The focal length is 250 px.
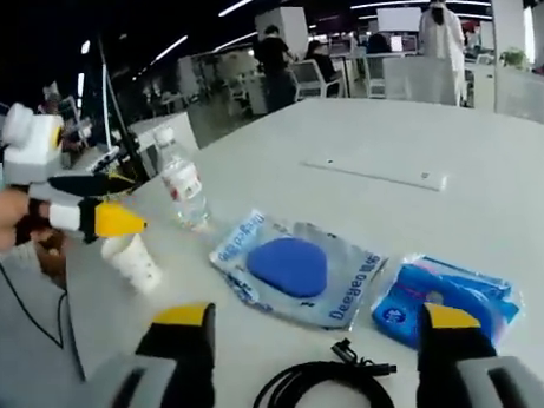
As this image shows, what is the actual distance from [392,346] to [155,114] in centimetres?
612.4

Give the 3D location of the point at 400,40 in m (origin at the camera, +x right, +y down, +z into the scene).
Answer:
(1.536, -2.097, 2.315)

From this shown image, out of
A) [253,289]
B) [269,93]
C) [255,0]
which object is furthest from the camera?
[255,0]

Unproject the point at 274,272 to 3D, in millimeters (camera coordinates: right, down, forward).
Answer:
(1, 81, 285)

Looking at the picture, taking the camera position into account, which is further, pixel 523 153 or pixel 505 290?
pixel 523 153

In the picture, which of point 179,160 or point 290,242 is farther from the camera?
point 179,160

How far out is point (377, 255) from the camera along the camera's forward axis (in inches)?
10.06

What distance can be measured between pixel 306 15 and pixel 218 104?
3.051 meters

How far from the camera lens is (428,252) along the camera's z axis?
0.819 ft

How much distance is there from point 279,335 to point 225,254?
0.142 meters

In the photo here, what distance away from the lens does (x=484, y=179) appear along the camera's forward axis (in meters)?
0.318

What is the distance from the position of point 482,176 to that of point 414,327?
337 millimetres

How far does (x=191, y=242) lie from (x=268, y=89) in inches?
140.73

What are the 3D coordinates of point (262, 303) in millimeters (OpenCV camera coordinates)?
(-13, 109, 257)

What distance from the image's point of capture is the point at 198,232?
41.6 cm

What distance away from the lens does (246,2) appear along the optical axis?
3.855 m

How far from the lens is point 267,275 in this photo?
28.5 cm

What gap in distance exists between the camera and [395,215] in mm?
322

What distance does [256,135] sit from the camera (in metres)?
0.803

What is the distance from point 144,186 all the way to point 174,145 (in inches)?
15.94

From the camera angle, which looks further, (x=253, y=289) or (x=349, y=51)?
(x=349, y=51)

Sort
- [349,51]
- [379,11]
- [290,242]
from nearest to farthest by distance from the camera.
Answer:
1. [290,242]
2. [379,11]
3. [349,51]

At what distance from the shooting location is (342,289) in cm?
23.8
